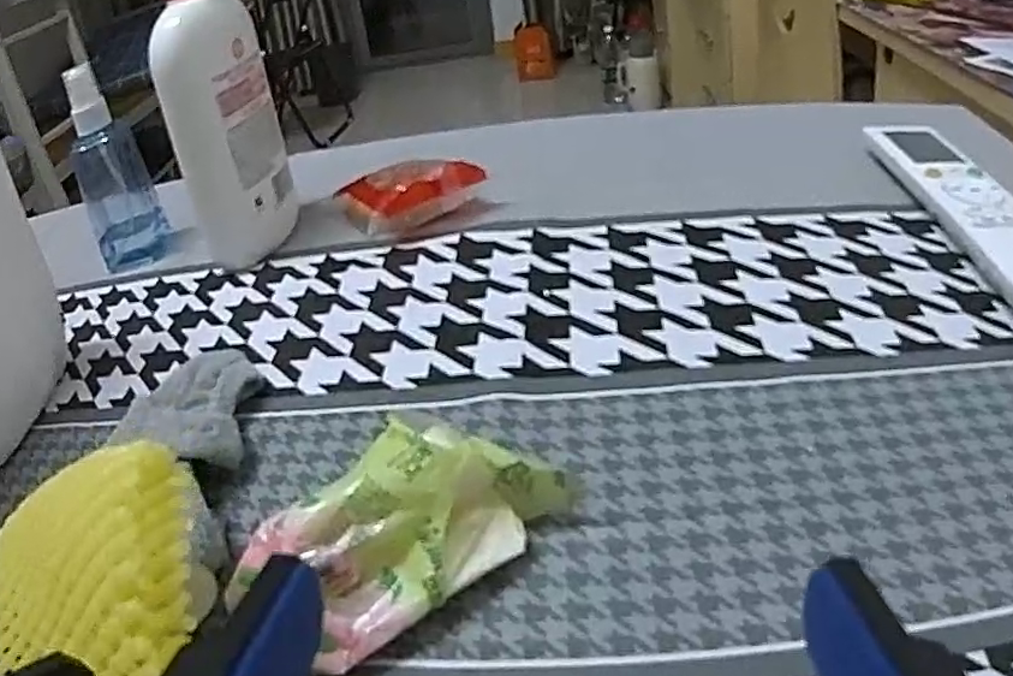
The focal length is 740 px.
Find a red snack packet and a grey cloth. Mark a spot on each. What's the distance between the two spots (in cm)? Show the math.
Red snack packet: at (409, 187), depth ≈ 35.6 cm
Grey cloth: at (196, 410), depth ≈ 24.3 cm
Difference across the image ≈ 12.0 cm
Depth difference = 35.6 - 24.3 = 11.3 cm
Straight-line distance = sqrt(difference across the image^2 + depth difference^2) = sqrt(12.0^2 + 11.3^2) = 16.5 cm
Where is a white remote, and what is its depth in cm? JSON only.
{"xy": [983, 217], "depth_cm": 29.2}
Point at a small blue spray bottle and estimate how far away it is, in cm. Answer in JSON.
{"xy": [112, 197], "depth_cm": 36.9}
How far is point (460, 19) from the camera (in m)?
3.62
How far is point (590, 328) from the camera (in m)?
0.29
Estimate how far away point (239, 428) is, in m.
0.26
